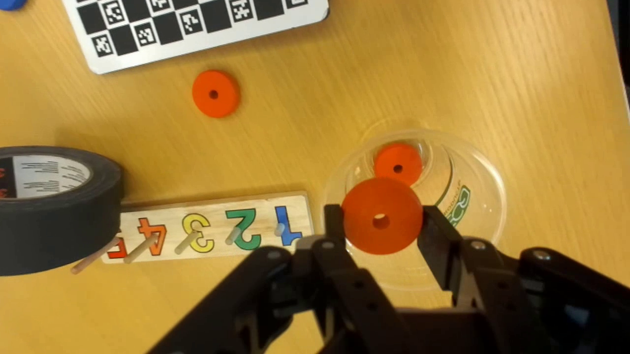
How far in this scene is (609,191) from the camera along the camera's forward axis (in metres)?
0.280

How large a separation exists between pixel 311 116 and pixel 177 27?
11.8 cm

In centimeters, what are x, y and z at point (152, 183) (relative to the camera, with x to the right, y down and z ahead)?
(-15.1, 0.3, 33.4)

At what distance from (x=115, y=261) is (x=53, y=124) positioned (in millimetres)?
141

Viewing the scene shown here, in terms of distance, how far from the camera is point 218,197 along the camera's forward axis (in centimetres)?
32.9

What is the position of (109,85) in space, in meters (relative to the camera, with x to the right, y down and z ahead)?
(-0.175, -0.079, 0.304)

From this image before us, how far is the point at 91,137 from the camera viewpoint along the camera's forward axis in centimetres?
32.5

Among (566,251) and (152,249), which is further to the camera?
(152,249)

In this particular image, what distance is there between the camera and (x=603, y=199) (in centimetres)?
28.3

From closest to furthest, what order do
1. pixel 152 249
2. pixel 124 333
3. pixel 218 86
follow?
pixel 218 86 → pixel 152 249 → pixel 124 333

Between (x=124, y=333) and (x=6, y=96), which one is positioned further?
(x=124, y=333)

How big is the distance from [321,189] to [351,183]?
0.027m

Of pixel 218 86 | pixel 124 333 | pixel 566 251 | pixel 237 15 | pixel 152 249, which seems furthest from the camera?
pixel 124 333

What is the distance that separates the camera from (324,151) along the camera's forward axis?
11.77 inches

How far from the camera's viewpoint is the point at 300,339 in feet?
1.238

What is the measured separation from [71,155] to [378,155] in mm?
265

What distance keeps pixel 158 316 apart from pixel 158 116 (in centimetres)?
22.5

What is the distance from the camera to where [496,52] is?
255 mm

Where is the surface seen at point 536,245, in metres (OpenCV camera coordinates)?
(0.186, 0.056, 0.305)

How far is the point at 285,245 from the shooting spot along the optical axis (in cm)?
32.3

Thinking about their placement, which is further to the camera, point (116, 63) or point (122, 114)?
point (122, 114)

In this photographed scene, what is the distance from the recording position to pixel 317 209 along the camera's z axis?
319 millimetres

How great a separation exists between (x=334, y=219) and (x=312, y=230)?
172 mm
